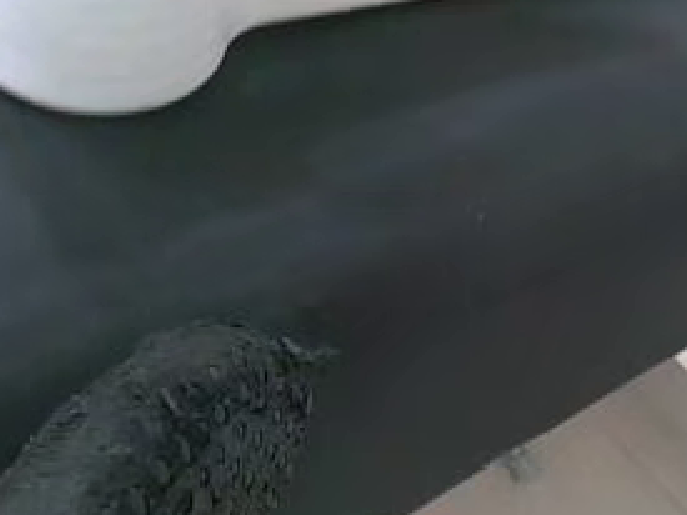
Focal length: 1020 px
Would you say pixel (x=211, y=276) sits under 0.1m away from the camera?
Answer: Nope.
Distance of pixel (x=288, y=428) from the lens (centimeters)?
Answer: 9.8cm.
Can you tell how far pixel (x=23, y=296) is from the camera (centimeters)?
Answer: 18.0cm.
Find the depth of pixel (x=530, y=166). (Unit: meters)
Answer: 0.228m.
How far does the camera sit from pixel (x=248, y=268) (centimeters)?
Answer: 19.1cm.
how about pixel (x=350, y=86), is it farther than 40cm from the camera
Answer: Nope.
